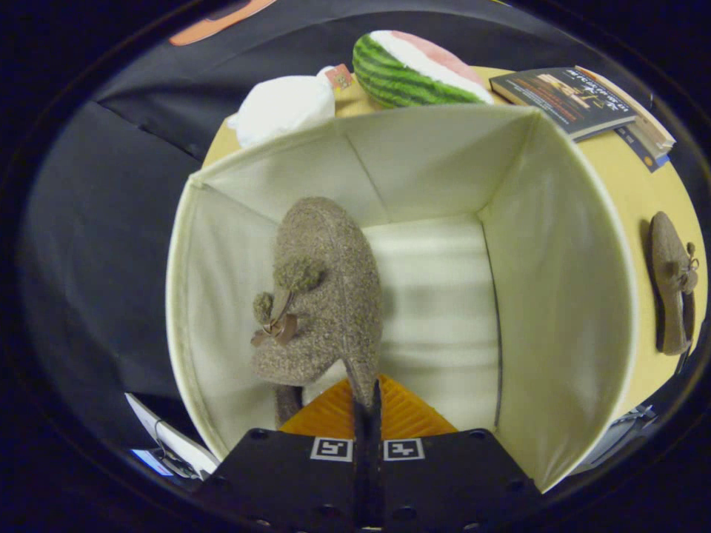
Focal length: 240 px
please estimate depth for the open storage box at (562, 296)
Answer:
Roughly 0.088 m
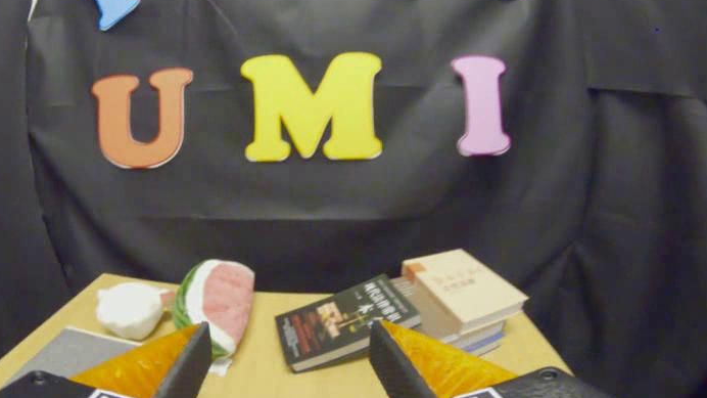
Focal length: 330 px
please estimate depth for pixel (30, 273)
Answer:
Roughly 0.666 m
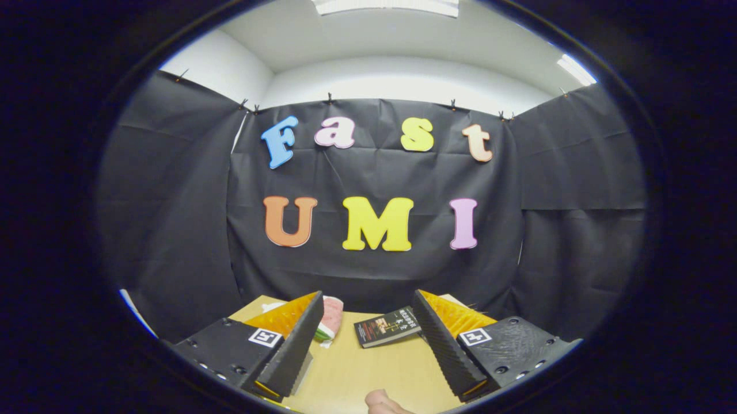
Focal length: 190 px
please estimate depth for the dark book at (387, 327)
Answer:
Roughly 0.572 m
